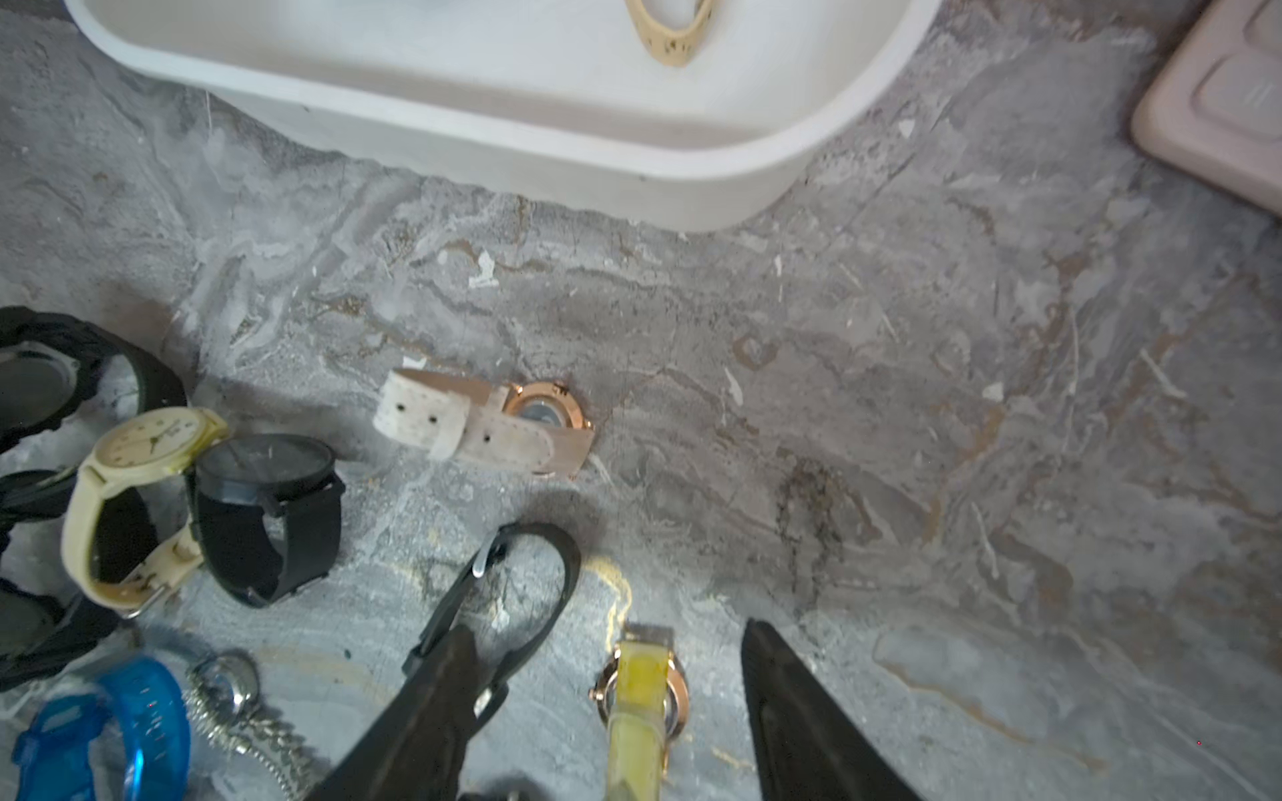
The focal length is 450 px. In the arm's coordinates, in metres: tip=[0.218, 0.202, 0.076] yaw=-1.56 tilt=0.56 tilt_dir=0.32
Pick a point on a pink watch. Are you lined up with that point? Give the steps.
Pink watch: at (485, 422)
Going straight down, the gripper lands at: (653, 560)
Offset right in the picture ≈ -0.037 m
Offset up in the picture ≈ 0.045 m
Picture right, in the arm's axes = (cos(yaw), sin(yaw)) = (cos(-1.56), sin(-1.56)) = (0.011, -1.000)
Picture up, in the arm's axes = (-sin(yaw), cos(yaw)) = (1.000, 0.011)
Move = offset right * picture right + offset up * picture up = -0.037 * (0.011, -1.000) + 0.045 * (1.000, 0.011) = (0.045, 0.037) m
Target = tip + move = (0.218, 0.202) + (0.045, 0.037) = (0.263, 0.239) m
Length of the move = sqrt(0.045^2 + 0.037^2) = 0.058 m
Lined up (within 0.02 m)? 0.058 >= 0.02, so no
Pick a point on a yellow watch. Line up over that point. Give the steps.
Yellow watch: at (642, 692)
Going straight down, the gripper lands at: (653, 560)
Offset right in the picture ≈ -0.001 m
Offset up in the picture ≈ -0.033 m
Picture right, in the arm's axes = (cos(yaw), sin(yaw)) = (cos(-1.56), sin(-1.56)) = (0.011, -1.000)
Picture up, in the arm's axes = (-sin(yaw), cos(yaw)) = (1.000, 0.011)
Move = offset right * picture right + offset up * picture up = -0.001 * (0.011, -1.000) + (-0.033) * (1.000, 0.011) = (-0.033, 0.001) m
Target = tip + move = (0.218, 0.202) + (-0.033, 0.001) = (0.185, 0.203) m
Length of the move = sqrt((-0.033)^2 + 0.001^2) = 0.033 m
Lined up already (within 0.02 m)? 0.033 >= 0.02, so no
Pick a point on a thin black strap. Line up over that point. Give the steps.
Thin black strap: at (569, 559)
Going straight down, the gripper lands at: (653, 560)
Offset right in the picture ≈ -0.027 m
Offset up in the picture ≈ 0.003 m
Picture right, in the arm's axes = (cos(yaw), sin(yaw)) = (cos(-1.56), sin(-1.56)) = (0.011, -1.000)
Picture up, in the arm's axes = (-sin(yaw), cos(yaw)) = (1.000, 0.011)
Move = offset right * picture right + offset up * picture up = -0.027 * (0.011, -1.000) + 0.003 * (1.000, 0.011) = (0.003, 0.027) m
Target = tip + move = (0.218, 0.202) + (0.003, 0.027) = (0.221, 0.229) m
Length of the move = sqrt(0.003^2 + 0.027^2) = 0.027 m
Lined up already (within 0.02 m)? 0.027 >= 0.02, so no
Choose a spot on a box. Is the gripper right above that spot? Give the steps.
Box: at (485, 145)
Going straight down, the gripper lands at: (653, 560)
Offset right in the picture ≈ -0.032 m
Offset up in the picture ≈ 0.106 m
Picture right, in the arm's axes = (cos(yaw), sin(yaw)) = (cos(-1.56), sin(-1.56)) = (0.011, -1.000)
Picture up, in the arm's axes = (-sin(yaw), cos(yaw)) = (1.000, 0.011)
Move = offset right * picture right + offset up * picture up = -0.032 * (0.011, -1.000) + 0.106 * (1.000, 0.011) = (0.106, 0.033) m
Target = tip + move = (0.218, 0.202) + (0.106, 0.033) = (0.324, 0.235) m
Length of the move = sqrt(0.106^2 + 0.033^2) = 0.111 m
Lined up (within 0.02 m)? 0.111 >= 0.02, so no
